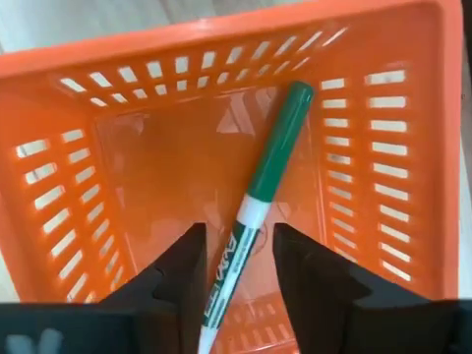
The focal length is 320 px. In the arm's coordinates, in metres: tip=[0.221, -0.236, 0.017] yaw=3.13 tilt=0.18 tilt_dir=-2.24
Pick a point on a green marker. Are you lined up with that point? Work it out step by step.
Green marker: pixel (260, 201)
Spot straight below the gripper: (227, 207)
Gap right in the image ~ 0.011 m
Gap up in the image ~ 0.005 m
Image right, in the arm's axes = (cos(yaw), sin(yaw)) = (cos(3.13), sin(3.13)) = (-1.000, 0.012)
Image up, in the arm's axes = (-sin(yaw), cos(yaw)) = (-0.012, -1.000)
Move = gap right * image right + gap up * image up = 0.011 * (-1.000, 0.012) + 0.005 * (-0.012, -1.000) = (-0.011, -0.005) m
Target = tip + move = (0.221, -0.236) + (-0.011, -0.005) = (0.210, -0.241) m
Length of the move = sqrt((-0.011)**2 + (-0.005)**2) = 0.012 m
Lined up (within 0.02 m)? 0.012 < 0.02, so yes
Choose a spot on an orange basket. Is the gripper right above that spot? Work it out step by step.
Orange basket: pixel (23, 182)
Spot straight below the gripper: (227, 207)
Gap right in the image ~ -0.059 m
Gap up in the image ~ 0.023 m
Image right, in the arm's axes = (cos(yaw), sin(yaw)) = (cos(3.13), sin(3.13)) = (-1.000, 0.012)
Image up, in the arm's axes = (-sin(yaw), cos(yaw)) = (-0.012, -1.000)
Move = gap right * image right + gap up * image up = -0.059 * (-1.000, 0.012) + 0.023 * (-0.012, -1.000) = (0.059, -0.024) m
Target = tip + move = (0.221, -0.236) + (0.059, -0.024) = (0.280, -0.260) m
Length of the move = sqrt(0.059**2 + (-0.024)**2) = 0.064 m
Lined up (within 0.02 m)? 0.064 >= 0.02, so no
